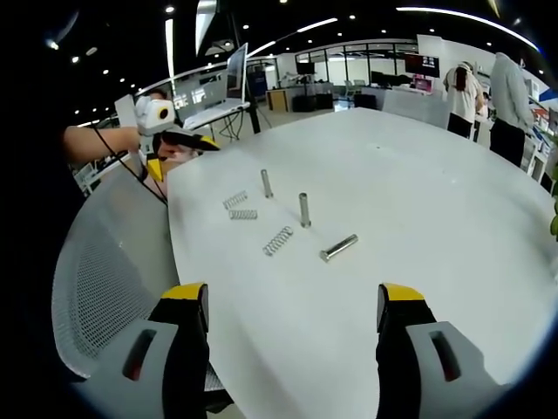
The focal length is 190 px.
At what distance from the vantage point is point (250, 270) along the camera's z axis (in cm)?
23.7

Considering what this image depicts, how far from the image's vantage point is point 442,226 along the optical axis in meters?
0.231

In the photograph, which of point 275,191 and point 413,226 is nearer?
point 413,226

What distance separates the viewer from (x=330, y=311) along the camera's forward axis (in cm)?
17.7

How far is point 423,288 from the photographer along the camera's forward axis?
0.547ft

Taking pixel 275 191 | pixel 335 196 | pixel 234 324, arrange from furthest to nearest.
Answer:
pixel 275 191 > pixel 335 196 > pixel 234 324

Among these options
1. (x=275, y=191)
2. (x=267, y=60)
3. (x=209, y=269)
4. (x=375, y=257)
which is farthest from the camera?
(x=267, y=60)

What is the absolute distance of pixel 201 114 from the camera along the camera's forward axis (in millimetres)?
685

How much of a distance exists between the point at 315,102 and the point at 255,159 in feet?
15.873

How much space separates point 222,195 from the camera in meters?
0.399

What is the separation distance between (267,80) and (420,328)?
6.179 meters

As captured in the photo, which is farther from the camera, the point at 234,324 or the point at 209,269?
the point at 209,269

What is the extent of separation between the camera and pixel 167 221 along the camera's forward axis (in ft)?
1.238

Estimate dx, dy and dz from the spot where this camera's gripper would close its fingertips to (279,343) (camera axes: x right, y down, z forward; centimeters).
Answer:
(-1.1, 8.2, 3.0)

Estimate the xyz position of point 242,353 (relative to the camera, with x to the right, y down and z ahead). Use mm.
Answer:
(-47, 158, 147)

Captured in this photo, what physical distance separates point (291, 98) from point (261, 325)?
5414mm

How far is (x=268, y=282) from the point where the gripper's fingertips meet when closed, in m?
0.104

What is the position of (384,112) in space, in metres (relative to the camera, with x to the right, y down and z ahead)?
(0.635, -0.608, 0.958)

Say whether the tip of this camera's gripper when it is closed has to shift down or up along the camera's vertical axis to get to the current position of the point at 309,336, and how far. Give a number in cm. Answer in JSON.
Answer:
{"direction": "down", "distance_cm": 7.4}

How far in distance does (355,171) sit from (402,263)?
9.88 inches

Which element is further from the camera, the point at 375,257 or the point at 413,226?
the point at 413,226

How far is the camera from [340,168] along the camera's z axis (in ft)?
1.381

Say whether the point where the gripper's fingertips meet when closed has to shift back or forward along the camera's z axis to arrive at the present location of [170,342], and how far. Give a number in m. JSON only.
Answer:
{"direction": "back", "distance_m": 0.085}

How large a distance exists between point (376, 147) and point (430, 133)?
41.7 centimetres

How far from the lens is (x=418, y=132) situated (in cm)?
61.4

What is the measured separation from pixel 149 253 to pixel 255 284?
20.5cm

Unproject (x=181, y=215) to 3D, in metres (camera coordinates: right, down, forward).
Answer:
(-0.233, 0.019, 0.365)
